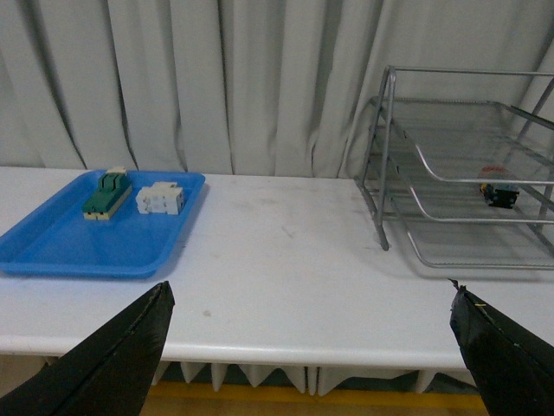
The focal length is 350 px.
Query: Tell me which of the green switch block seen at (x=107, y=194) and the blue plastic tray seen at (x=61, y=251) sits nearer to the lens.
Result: blue plastic tray
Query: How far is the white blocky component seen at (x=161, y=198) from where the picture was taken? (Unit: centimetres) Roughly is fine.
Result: 63
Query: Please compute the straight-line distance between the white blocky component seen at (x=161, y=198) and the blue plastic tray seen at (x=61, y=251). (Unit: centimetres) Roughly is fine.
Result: 18
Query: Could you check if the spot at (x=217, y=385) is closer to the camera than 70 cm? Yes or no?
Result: No.
